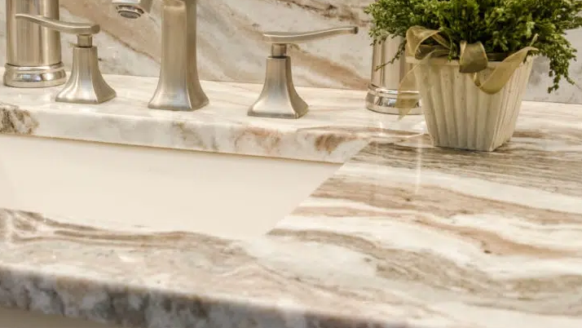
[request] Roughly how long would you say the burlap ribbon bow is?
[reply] 108 mm
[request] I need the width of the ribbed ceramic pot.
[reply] 85 mm
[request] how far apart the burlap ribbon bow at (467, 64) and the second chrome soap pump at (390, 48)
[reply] 167 mm
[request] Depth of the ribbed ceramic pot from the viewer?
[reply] 1167 mm
